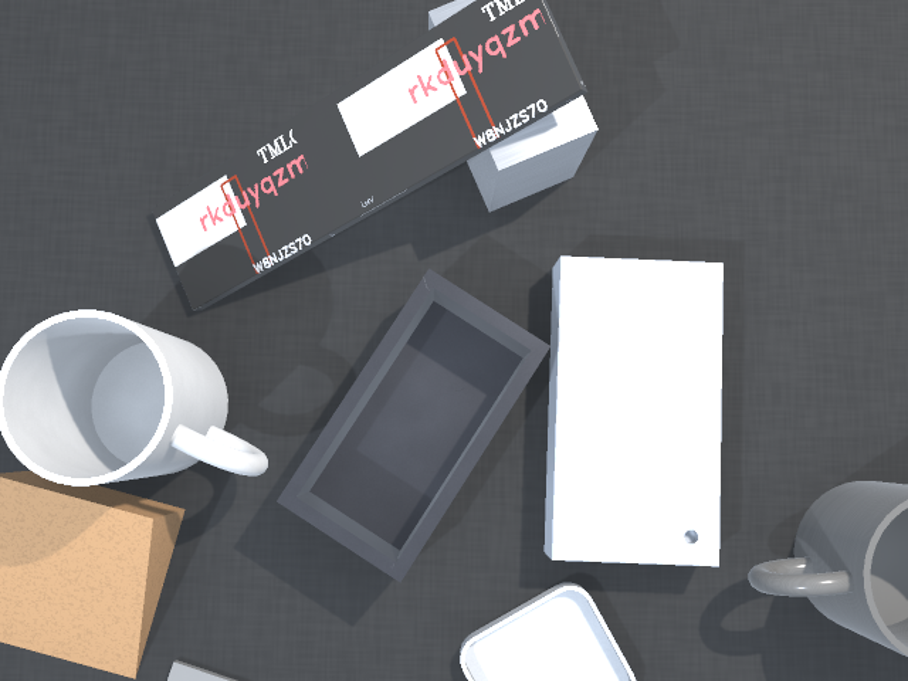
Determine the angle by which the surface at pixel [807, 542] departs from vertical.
0°.
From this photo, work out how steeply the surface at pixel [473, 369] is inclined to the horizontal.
0°.
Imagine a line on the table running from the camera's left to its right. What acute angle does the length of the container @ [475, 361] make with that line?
57°.
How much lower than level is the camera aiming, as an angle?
84°.
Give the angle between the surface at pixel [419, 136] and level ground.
27°.
